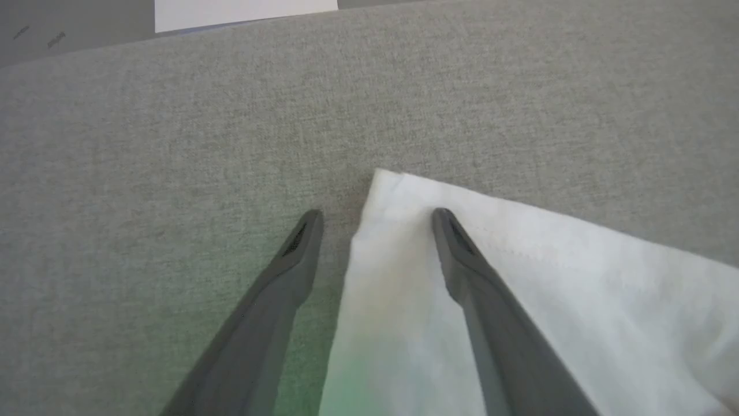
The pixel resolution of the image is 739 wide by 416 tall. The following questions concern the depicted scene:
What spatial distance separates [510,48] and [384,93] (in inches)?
2.62

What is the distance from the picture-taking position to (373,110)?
126 mm

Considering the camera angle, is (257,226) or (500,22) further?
(500,22)

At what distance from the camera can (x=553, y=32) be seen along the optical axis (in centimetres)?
13.7

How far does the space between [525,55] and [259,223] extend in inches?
5.75

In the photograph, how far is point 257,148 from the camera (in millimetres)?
122

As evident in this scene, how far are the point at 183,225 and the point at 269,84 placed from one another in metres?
0.07

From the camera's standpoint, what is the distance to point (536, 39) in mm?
136

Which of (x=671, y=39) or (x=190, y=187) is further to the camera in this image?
(x=671, y=39)

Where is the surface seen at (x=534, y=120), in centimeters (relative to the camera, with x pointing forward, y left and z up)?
(12.8, -7.6, 3.5)

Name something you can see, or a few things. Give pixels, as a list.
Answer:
- white sleeve [519,278]

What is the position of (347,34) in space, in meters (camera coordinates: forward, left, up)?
(0.133, 0.010, 0.077)

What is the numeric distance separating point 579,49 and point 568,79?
1.9 centimetres

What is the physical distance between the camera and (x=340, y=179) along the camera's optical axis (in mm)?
121

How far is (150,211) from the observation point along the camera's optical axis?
11.6 cm

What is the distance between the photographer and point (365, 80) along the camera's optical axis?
0.422 ft

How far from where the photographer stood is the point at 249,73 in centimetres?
12.7
